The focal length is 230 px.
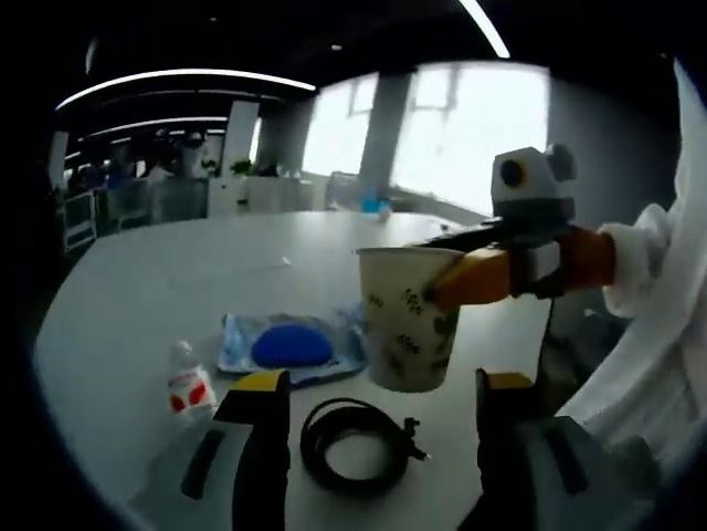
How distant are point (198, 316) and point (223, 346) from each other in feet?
0.389

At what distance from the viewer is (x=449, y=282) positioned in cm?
11.1

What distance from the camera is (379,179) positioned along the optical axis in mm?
2886

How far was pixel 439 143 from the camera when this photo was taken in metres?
2.291

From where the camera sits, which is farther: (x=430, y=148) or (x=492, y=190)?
(x=430, y=148)

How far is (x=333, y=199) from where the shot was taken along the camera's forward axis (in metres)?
1.898

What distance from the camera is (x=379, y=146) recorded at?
278.1cm

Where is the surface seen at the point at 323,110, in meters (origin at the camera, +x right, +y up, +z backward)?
(-0.968, 2.940, -3.435)

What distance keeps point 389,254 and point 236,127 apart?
5906 millimetres

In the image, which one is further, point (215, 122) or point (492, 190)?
point (215, 122)

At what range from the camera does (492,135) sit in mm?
1862

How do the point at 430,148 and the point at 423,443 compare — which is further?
the point at 430,148

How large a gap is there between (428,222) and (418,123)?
1659 millimetres

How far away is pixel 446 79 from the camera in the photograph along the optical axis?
1.966 meters

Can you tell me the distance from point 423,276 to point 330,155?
3.968m

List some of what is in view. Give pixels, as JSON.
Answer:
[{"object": "black coiled cable", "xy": [354, 441]}, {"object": "white round table", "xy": [133, 298]}]

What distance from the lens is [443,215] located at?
2.406 metres

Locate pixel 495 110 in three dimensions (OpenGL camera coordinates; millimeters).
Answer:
(1208, 1652, -1738)
